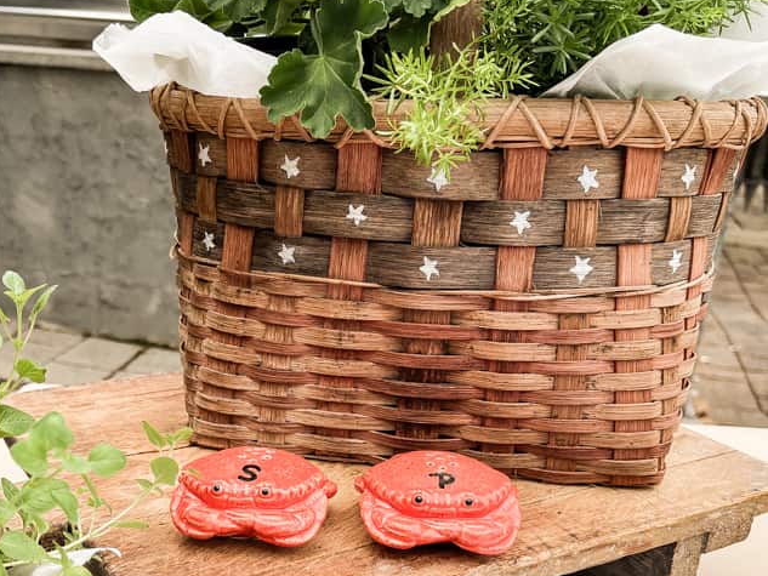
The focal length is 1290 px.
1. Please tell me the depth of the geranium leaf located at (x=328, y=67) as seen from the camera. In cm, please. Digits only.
56.0
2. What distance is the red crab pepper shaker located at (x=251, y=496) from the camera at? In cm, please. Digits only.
59.8
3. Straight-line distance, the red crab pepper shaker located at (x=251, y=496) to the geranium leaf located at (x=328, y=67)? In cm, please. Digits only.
19.4
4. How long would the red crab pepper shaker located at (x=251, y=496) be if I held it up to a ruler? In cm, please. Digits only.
7.4
